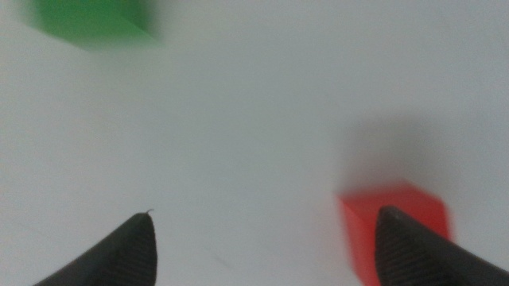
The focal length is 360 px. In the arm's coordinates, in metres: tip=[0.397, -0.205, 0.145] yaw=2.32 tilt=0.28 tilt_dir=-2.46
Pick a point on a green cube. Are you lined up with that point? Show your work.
Green cube: at (91, 19)
Spot straight below the gripper: (259, 167)
Offset right in the picture ≈ -0.094 m
Offset up in the picture ≈ 0.096 m
Picture right, in the arm's axes = (cos(yaw), sin(yaw)) = (cos(2.32), sin(2.32)) = (-0.681, 0.732)
Picture up, in the arm's axes = (-sin(yaw), cos(yaw)) = (-0.732, -0.681)
Move = offset right · picture right + offset up · picture up = -0.094 · (-0.681, 0.732) + 0.096 · (-0.732, -0.681) = (-0.006, -0.134) m
Target = tip + move = (0.397, -0.205) + (-0.006, -0.134) = (0.391, -0.339) m
Distance to move = √((-0.006)² + (-0.134)²) = 0.134 m
Lined up (within 0.02 m)? 0.134 ≥ 0.02, so no
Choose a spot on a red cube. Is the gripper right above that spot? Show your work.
Red cube: at (364, 212)
Spot straight below the gripper: (259, 167)
Offset right in the picture ≈ 0.063 m
Offset up in the picture ≈ -0.026 m
Picture right, in the arm's axes = (cos(yaw), sin(yaw)) = (cos(2.32), sin(2.32)) = (-0.681, 0.732)
Picture up, in the arm's axes = (-sin(yaw), cos(yaw)) = (-0.732, -0.681)
Move = offset right · picture right + offset up · picture up = 0.063 · (-0.681, 0.732) + (-0.026) · (-0.732, -0.681) = (-0.024, 0.064) m
Target = tip + move = (0.397, -0.205) + (-0.024, 0.064) = (0.373, -0.141) m
Distance to move = √((-0.024)² + 0.064²) = 0.068 m
Lined up (within 0.02 m)? 0.068 ≥ 0.02, so no
